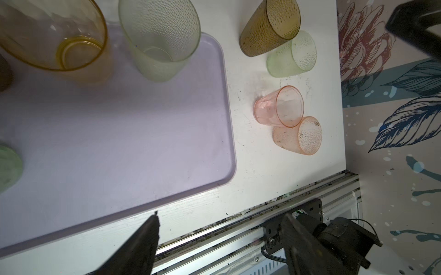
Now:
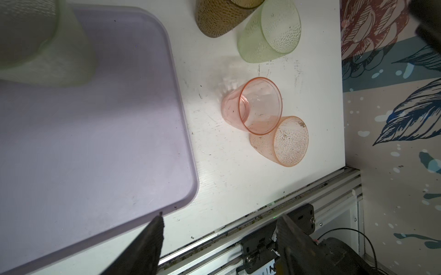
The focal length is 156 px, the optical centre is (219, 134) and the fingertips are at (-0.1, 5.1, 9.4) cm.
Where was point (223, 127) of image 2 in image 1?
[253, 125]
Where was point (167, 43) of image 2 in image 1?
[221, 58]
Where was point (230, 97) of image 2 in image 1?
[265, 100]
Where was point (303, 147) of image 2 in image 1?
[317, 142]
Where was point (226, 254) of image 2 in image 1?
[250, 234]
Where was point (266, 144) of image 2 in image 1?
[291, 136]
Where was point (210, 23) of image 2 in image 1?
[255, 46]
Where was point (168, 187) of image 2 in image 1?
[213, 167]
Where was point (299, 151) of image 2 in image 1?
[314, 145]
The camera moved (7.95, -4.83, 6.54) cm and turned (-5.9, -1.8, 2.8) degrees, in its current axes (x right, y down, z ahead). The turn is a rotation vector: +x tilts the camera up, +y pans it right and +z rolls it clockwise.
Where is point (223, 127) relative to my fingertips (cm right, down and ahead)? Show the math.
Match in image 1: (253, 125)
Lens distortion: small
Without the rotation = (253, 125) rotated by (5.9, 1.8, -2.8) degrees = (258, 107)
Disparity in x = 258 − 223 = 35 px
Pixels from centre = 258 − 219 = 39 px
Depth = (focal length × move right − pixels from centre × move ahead) ÷ disparity = (156 × 7.95 − 39 × 6.54) ÷ 35 = (1240.2 − 255.06) ÷ 35 = 985.14 ÷ 35 = 28.1 cm
Right of the camera ≈ 0.7 cm
Down from the camera ≈ -1.0 cm
From the fingertips = (right, down, depth) − fingertips = (0.7, -1.0, 28.1) − (-0.1, 5.1, 9.4) = (0.8, -6.1, 18.7) cm
Between the fingers? no
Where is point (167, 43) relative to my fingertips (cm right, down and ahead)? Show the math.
Match in image 1: (221, 58)
Lens distortion: small
Without the rotation = (221, 58) rotated by (5.9, 1.8, -2.8) degrees = (222, 37)
Disparity in x = 222 − 167 = 55 px
Pixels from centre = 222 − 219 = 3 px
Depth = (focal length × move right − pixels from centre × move ahead) ÷ disparity = (156 × 7.95 − 3 × 6.54) ÷ 55 = (1240.2 − 19.62) ÷ 55 = 1220.58 ÷ 55 = 22.2 cm
Right of the camera ≈ -7.5 cm
Down from the camera ≈ -12.1 cm
From the fingertips = (right, down, depth) − fingertips = (-7.5, -12.1, 22.2) − (-0.1, 5.1, 9.4) = (-7.4, -17.2, 12.8) cm
Between the fingers? no
